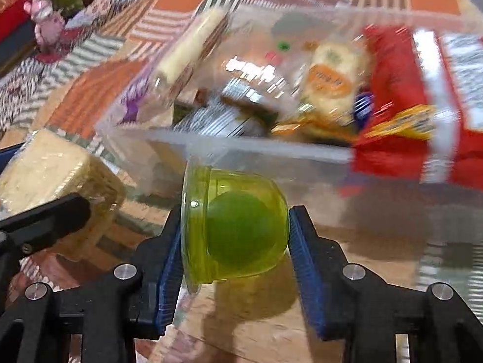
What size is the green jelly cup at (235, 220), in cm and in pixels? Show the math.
Real span ≈ 3.6 cm
Edge pixels: (235, 170), (235, 279)
Span in pixels = 279 - 170 = 109 px
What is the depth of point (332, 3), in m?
0.50
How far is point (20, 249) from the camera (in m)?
0.09
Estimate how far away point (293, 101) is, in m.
0.17
